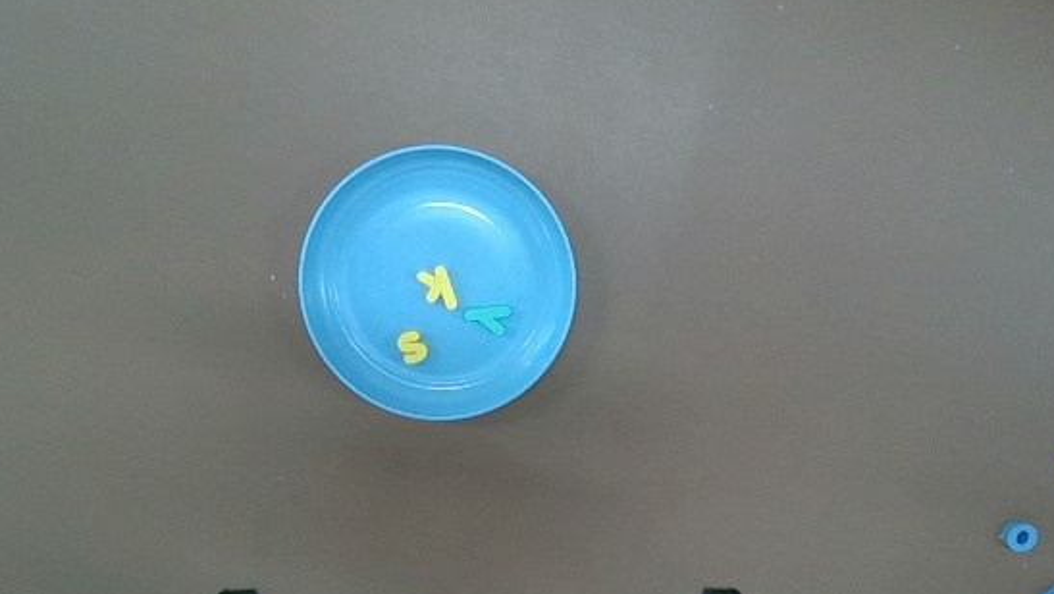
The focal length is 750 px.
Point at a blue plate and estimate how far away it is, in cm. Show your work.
Position in the image: (422, 209)
Edge pixels: (339, 184), (535, 381)
Size in pixels = √((535 − 339)² + (381 − 184)²) = 278 px
Actual size ≈ 19.8 cm
Depth = focal length × actual size ÷ size in pixels = 750 × 19.8 ÷ 278 = 53.4 cm
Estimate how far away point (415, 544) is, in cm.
59.5
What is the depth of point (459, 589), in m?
0.603
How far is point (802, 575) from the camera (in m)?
0.610
